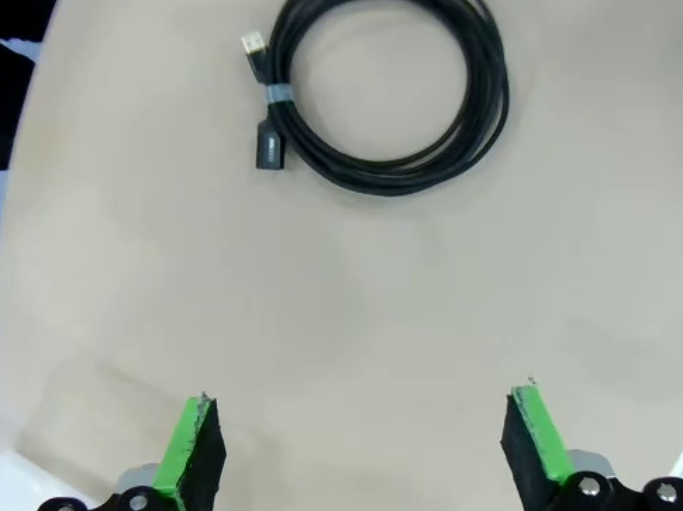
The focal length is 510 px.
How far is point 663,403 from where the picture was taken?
1.021 ft

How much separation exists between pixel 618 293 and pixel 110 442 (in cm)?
42.1

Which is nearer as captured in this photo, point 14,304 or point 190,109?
point 190,109

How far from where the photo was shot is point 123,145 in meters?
0.35

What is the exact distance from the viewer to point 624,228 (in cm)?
30.2

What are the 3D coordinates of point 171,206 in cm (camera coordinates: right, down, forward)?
(-12.2, -3.6, 35.1)

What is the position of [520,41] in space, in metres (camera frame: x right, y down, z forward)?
(0.114, -0.140, 0.297)

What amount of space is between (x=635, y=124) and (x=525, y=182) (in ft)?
0.29

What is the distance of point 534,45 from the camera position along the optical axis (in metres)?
0.30

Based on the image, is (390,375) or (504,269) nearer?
(504,269)

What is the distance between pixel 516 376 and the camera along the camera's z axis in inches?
12.88

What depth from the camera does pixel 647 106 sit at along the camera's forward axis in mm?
288

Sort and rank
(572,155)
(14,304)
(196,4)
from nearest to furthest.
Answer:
(572,155) → (196,4) → (14,304)

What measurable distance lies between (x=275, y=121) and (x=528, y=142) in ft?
0.53

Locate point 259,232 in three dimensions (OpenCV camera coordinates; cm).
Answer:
(-5.5, -1.5, 34.3)

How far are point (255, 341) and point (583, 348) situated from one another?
229 mm

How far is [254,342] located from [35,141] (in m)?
0.25

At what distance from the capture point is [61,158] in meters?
0.36

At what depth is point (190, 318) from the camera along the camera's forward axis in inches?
14.19

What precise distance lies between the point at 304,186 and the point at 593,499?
275mm

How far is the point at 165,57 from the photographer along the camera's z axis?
0.34 metres

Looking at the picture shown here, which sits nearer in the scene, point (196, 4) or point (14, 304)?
point (196, 4)

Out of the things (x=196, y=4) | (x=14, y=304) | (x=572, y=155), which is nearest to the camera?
(x=572, y=155)
